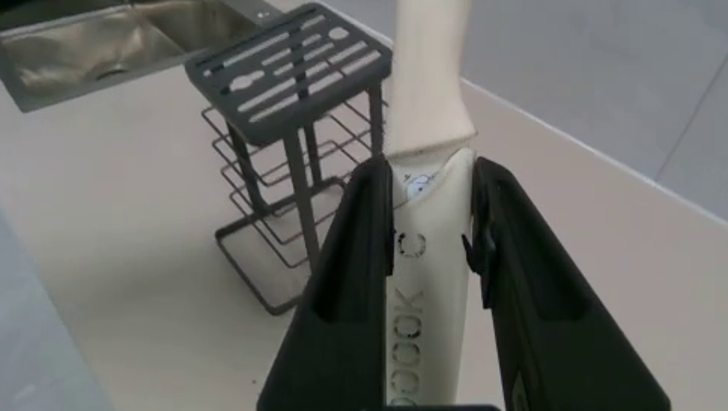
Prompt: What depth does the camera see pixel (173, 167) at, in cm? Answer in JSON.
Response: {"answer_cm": 53.5}

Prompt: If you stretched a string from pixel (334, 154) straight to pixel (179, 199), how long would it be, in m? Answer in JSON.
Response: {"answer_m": 0.166}

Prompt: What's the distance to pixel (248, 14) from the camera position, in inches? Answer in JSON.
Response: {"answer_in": 30.9}

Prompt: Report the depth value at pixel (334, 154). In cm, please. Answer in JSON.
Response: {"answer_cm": 54.8}

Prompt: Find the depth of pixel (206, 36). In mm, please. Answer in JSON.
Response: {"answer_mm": 733}

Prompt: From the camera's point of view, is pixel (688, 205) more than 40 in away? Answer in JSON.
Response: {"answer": false}

